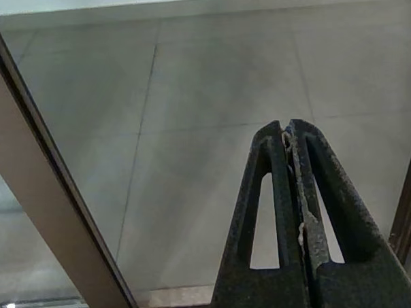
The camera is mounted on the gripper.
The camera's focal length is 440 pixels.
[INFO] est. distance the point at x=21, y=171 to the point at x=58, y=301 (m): 0.512
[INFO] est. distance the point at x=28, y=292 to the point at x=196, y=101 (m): 0.888
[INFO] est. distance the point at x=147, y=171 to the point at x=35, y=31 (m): 1.138
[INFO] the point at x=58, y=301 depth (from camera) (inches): 43.2
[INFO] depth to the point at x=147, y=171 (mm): 1468
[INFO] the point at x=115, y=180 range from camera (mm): 1457
